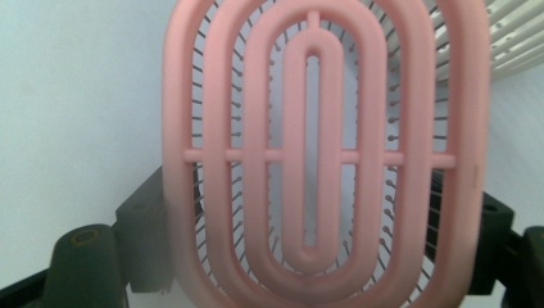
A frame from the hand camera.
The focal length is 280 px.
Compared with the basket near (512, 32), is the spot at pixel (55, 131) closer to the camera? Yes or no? No
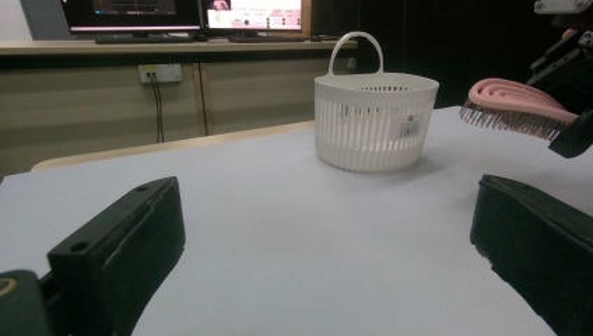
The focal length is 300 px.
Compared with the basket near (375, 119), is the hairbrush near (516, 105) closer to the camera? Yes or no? Yes
